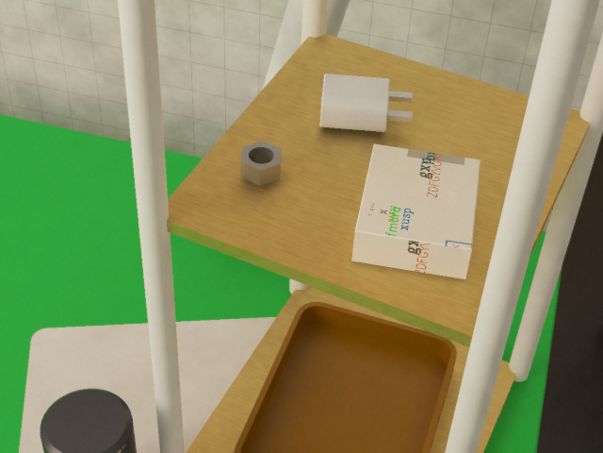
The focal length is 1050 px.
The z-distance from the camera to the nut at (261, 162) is 0.700 m.
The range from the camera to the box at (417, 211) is 0.633 m.
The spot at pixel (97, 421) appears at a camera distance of 0.757 m.
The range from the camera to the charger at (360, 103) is 0.711 m.
